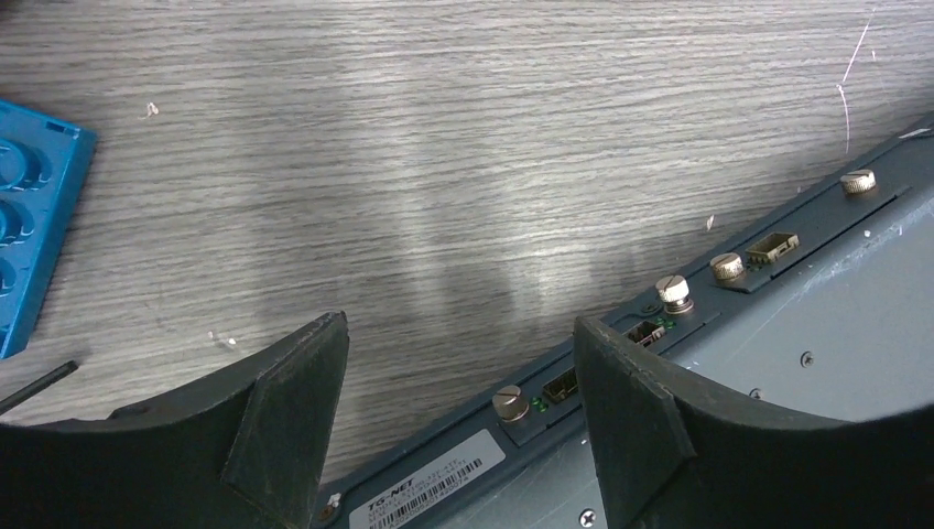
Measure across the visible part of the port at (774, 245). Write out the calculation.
Actual size ~ 1.9 cm
Opposite edges: (751, 262), (793, 233)
Size in the image = sqrt((793 - 751)**2 + (262 - 233)**2) = 51 px
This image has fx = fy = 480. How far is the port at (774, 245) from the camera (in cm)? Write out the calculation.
Distance from the camera = focal length * actual size / size in the image = 480 * 1.9 / 51 = 17.9 cm
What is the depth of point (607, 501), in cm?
11.4
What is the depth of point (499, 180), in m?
0.166
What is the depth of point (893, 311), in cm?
16.8
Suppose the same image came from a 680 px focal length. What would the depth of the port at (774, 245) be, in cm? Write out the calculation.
Distance from the camera = focal length * actual size / size in the image = 680 * 1.9 / 51 = 25.3 cm
